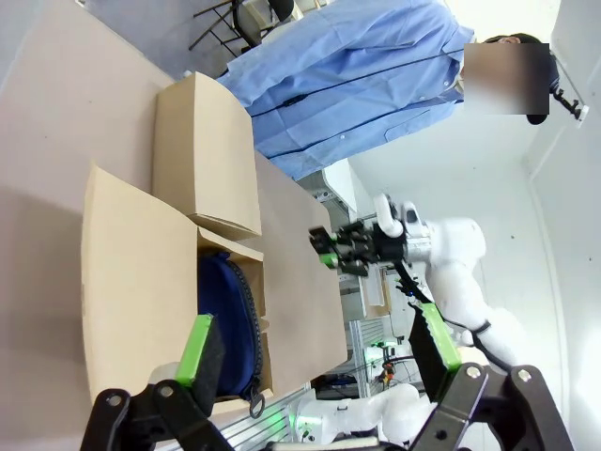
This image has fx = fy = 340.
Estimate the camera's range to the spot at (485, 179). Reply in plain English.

Maybe 3.58 meters.

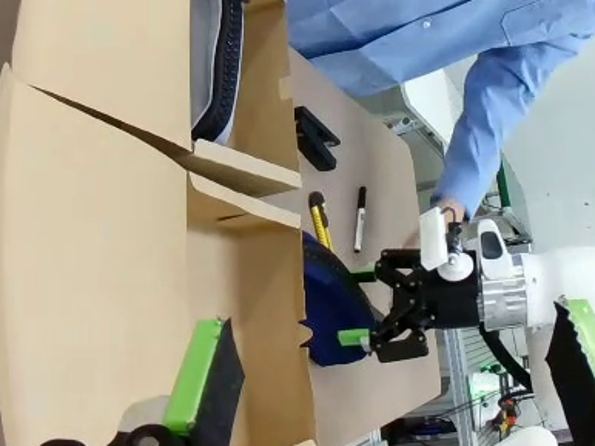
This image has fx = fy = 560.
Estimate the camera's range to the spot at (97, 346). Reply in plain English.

Maybe 0.29 meters.

